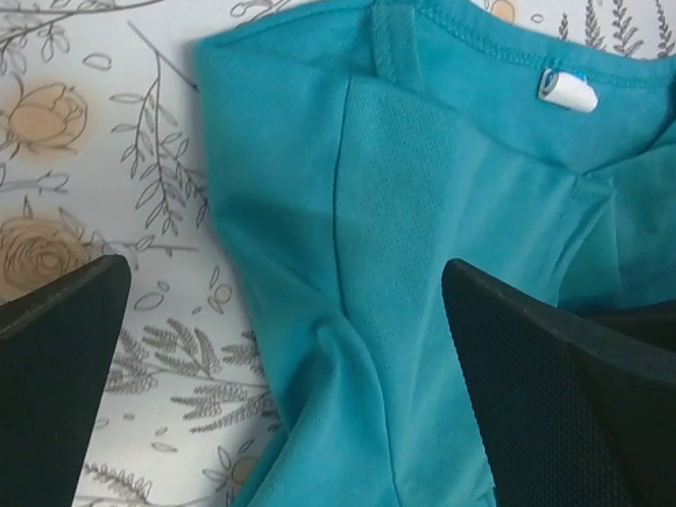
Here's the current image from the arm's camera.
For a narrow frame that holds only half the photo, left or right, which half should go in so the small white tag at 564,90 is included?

right

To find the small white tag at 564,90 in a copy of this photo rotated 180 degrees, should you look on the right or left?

left

